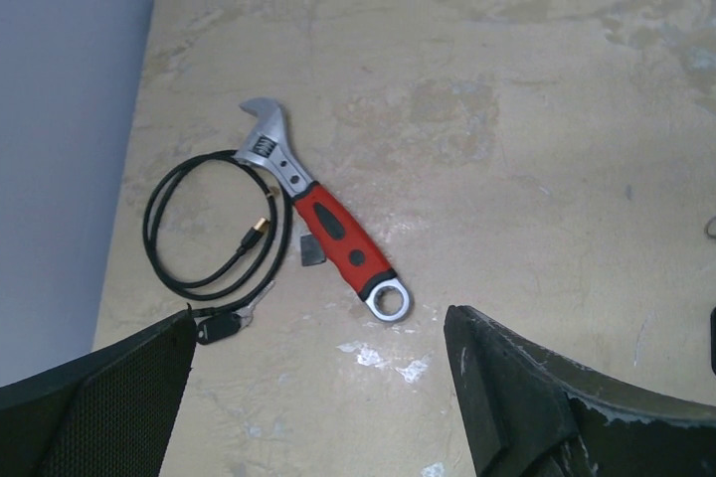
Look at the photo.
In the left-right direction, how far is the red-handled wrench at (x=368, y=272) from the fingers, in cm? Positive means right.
2.3
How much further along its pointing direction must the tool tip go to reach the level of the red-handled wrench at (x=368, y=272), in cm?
11.9
